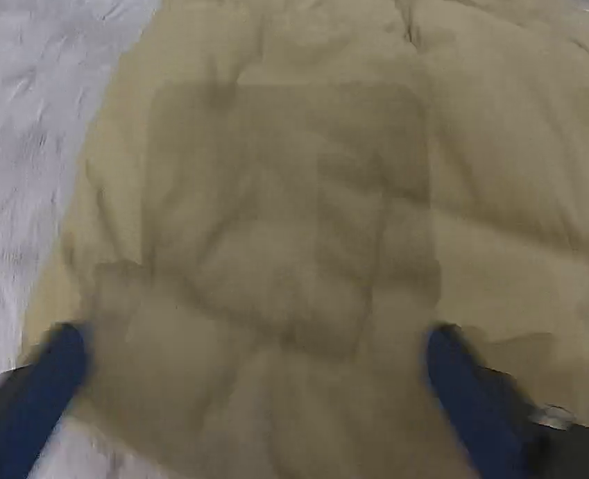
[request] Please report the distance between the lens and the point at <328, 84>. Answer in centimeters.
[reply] 15 cm.
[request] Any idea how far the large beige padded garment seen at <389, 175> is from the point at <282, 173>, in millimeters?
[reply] 38 mm.
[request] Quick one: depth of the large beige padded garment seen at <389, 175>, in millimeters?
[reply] 150 mm.
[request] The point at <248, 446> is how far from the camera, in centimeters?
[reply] 13 cm.
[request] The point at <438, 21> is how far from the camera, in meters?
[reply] 0.16 m.
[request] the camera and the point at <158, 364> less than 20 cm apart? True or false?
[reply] True.
